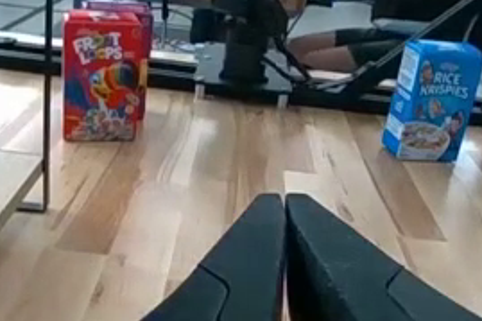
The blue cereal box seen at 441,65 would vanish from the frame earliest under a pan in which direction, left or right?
left
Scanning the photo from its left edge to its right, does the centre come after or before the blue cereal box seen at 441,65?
before
